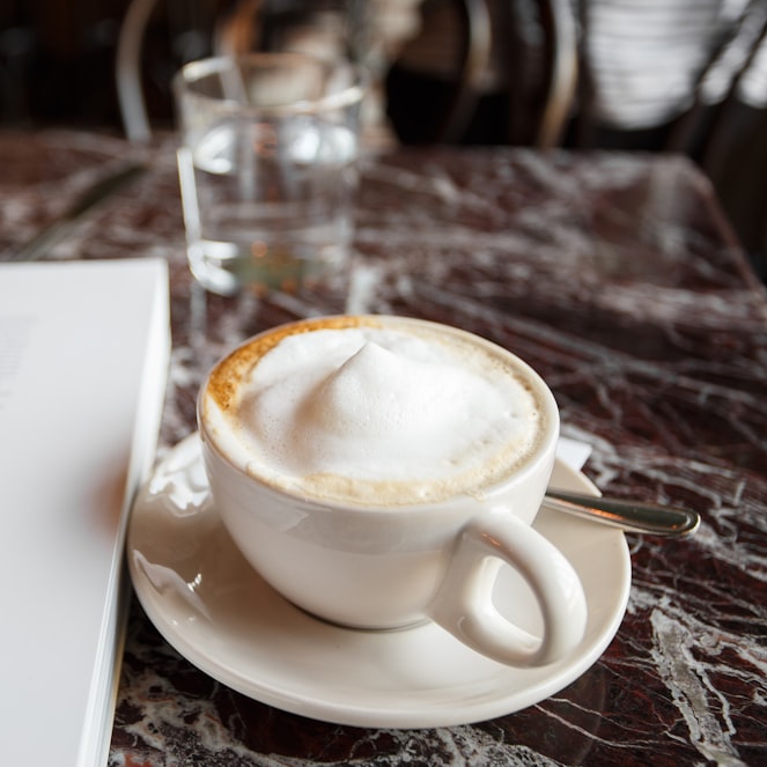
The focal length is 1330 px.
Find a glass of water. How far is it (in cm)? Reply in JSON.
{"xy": [268, 167], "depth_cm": 59.2}
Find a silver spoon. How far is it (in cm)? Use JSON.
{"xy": [625, 514], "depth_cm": 39.5}
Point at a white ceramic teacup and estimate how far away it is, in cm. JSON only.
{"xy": [392, 479], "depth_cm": 34.5}
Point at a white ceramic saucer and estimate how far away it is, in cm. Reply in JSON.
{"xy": [344, 656], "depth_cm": 36.2}
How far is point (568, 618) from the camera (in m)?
0.33
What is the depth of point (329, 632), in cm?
37.2
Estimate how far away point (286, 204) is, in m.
0.60
